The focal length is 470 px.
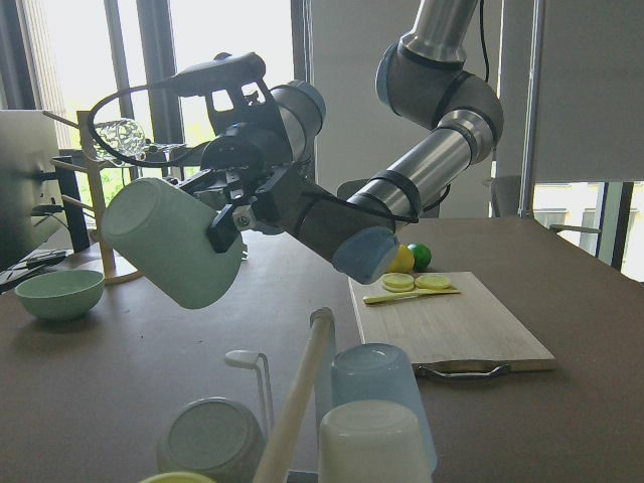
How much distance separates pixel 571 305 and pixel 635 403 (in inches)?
10.43

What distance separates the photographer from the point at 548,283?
0.84 meters

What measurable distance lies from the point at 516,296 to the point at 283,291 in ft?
1.32

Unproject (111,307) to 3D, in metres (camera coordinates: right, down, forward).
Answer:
(-0.366, 0.110, 0.812)

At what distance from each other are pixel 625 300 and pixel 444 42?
52.6 centimetres

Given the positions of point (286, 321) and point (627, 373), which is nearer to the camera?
point (627, 373)

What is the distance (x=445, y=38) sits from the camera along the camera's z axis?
1.836ft

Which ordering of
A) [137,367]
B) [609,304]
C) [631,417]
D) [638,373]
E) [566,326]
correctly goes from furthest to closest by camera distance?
[609,304], [566,326], [137,367], [638,373], [631,417]

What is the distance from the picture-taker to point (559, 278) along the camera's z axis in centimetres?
85.5

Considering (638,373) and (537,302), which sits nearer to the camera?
(638,373)

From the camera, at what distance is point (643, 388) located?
1.769ft

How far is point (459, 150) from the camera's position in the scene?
0.54 meters

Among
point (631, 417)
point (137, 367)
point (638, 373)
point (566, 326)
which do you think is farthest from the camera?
point (566, 326)

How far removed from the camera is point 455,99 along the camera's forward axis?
575mm

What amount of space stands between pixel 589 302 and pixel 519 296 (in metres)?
0.11

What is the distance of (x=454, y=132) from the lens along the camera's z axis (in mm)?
536

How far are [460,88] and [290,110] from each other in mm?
220

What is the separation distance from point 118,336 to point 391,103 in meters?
0.54

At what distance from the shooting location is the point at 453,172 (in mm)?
549

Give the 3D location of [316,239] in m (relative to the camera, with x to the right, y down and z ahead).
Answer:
(-0.006, -0.004, 0.465)

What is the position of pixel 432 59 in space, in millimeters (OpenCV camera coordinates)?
(134, -226, 572)

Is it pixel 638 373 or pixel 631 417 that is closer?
pixel 631 417

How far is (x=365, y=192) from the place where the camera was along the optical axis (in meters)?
0.51
